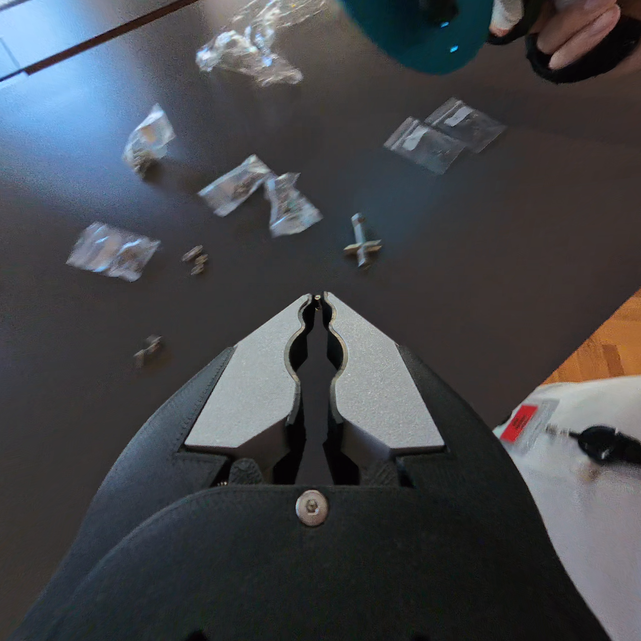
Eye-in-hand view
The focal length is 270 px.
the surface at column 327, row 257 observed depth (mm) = 212
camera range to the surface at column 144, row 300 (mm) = 206
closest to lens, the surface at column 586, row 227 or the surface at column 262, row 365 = surface at column 262, row 365
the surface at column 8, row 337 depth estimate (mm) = 200
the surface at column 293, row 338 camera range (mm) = 100
